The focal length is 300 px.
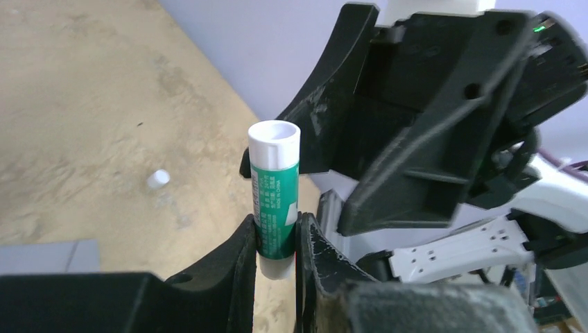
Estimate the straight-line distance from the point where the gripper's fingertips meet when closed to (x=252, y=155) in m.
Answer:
0.048

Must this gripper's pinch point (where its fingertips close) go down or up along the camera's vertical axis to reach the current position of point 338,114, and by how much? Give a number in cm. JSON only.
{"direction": "up", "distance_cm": 5.7}

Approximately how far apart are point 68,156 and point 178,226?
14.7 centimetres

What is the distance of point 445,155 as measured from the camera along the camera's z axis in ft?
0.490

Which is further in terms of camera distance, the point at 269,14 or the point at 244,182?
the point at 269,14

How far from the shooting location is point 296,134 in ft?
0.357

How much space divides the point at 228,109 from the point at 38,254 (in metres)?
0.411

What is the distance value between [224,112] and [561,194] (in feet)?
1.757

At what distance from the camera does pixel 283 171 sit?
0.112 m

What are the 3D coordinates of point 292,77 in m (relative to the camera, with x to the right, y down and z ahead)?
(-0.013, -0.203, 0.660)

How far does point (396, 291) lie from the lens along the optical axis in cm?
3.3

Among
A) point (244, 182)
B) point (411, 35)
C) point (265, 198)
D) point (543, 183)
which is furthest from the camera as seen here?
point (244, 182)

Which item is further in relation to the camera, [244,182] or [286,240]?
[244,182]

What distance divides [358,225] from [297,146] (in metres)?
0.036

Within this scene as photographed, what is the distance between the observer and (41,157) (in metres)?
0.302

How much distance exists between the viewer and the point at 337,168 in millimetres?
196

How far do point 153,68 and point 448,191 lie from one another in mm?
503

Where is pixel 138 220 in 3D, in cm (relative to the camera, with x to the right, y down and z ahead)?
(-19.1, 6.2, 35.3)

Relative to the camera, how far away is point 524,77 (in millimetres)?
192

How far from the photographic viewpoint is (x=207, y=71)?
619mm

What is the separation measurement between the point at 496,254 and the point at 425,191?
1.241 feet

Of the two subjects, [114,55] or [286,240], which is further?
[114,55]

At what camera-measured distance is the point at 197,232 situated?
41.3 cm

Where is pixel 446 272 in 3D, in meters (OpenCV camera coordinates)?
(0.231, 0.161, 0.461)

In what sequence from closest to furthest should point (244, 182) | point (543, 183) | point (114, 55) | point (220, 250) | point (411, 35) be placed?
point (220, 250), point (411, 35), point (543, 183), point (114, 55), point (244, 182)

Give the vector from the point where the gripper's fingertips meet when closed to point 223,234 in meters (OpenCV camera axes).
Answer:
(-0.105, 0.075, 0.300)

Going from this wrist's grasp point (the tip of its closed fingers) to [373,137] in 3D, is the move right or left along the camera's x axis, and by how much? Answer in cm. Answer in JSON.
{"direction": "right", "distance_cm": 5.3}
